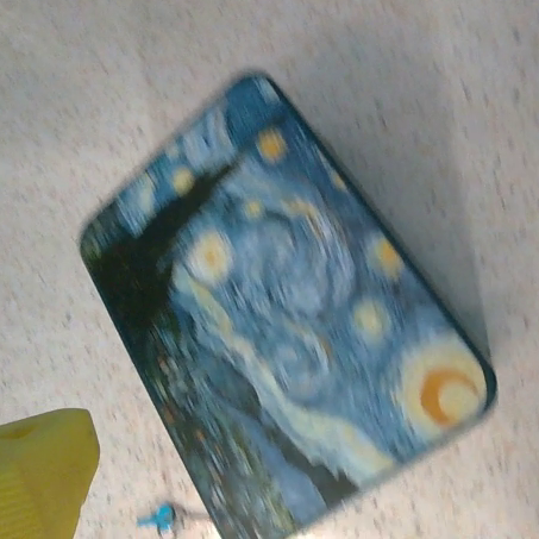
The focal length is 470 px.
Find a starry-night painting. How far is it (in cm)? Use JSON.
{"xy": [301, 363], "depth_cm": 18.3}
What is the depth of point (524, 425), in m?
0.220
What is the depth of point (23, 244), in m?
0.354
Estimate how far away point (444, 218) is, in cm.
24.4
